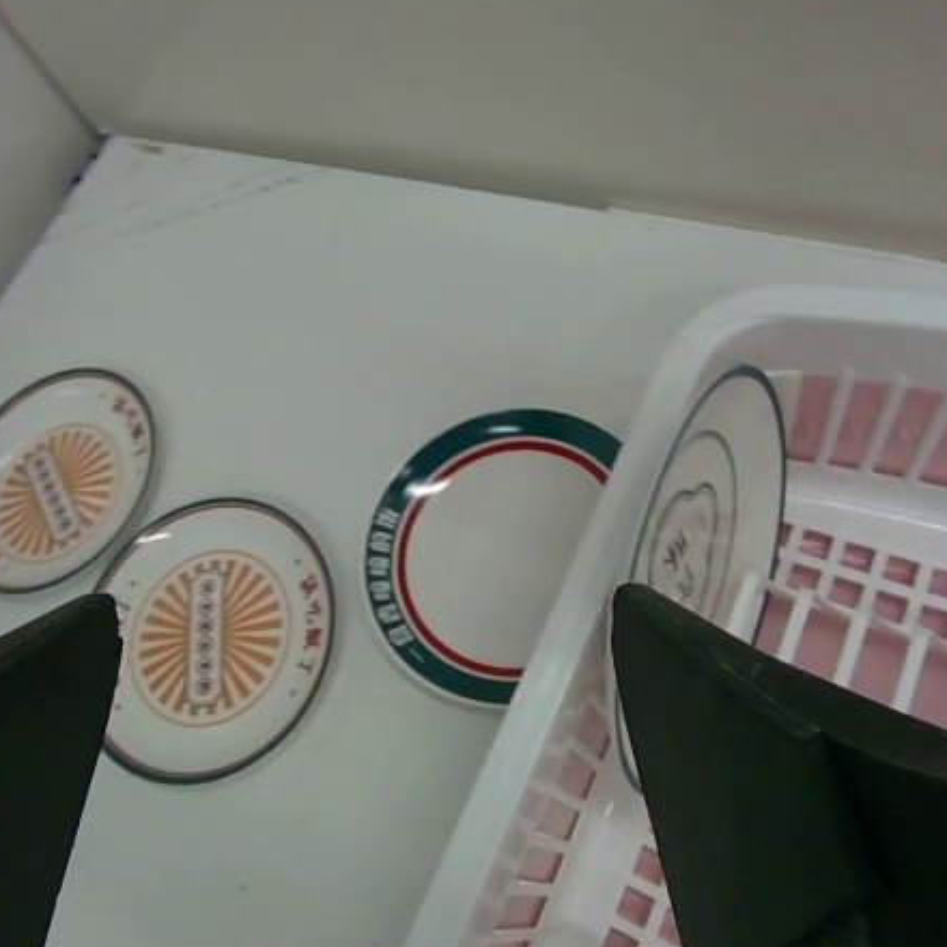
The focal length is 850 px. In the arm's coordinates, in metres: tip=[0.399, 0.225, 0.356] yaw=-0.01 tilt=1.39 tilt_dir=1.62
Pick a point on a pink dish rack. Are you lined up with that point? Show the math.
Pink dish rack: at (917, 588)
Going straight down, the gripper lands at: (537, 791)
Offset right in the image ≈ 0.175 m
Offset up in the image ≈ 0.101 m
Image right, in the arm's axes = (cos(yaw), sin(yaw)) = (cos(-0.01), sin(-0.01)) = (1.000, -0.010)
Image up, in the arm's axes = (-sin(yaw), cos(yaw)) = (0.010, 1.000)
Move = offset right · image right + offset up · image up = 0.175 · (1.000, -0.010) + 0.101 · (0.010, 1.000) = (0.176, 0.099) m
Goal = tip + move = (0.399, 0.225) + (0.176, 0.099) = (0.575, 0.324) m
Length of the move = √(0.176² + 0.099²) = 0.202 m
Lined up (within 0.02 m)? 0.202 ≥ 0.02, so no
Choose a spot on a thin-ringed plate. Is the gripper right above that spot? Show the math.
Thin-ringed plate: at (220, 588)
Going straight down, the gripper lands at: (537, 791)
Offset right in the image ≈ -0.207 m
Offset up in the image ≈ 0.157 m
Image right, in the arm's axes = (cos(yaw), sin(yaw)) = (cos(-0.01), sin(-0.01)) = (1.000, -0.010)
Image up, in the arm's axes = (-sin(yaw), cos(yaw)) = (0.010, 1.000)
Move = offset right · image right + offset up · image up = -0.207 · (1.000, -0.010) + 0.157 · (0.010, 1.000) = (-0.205, 0.159) m
Goal = tip + move = (0.399, 0.225) + (-0.205, 0.159) = (0.194, 0.384) m
Length of the move = √((-0.205)² + 0.159²) = 0.259 m
Lined up (within 0.02 m)? 0.259 ≥ 0.02, so no
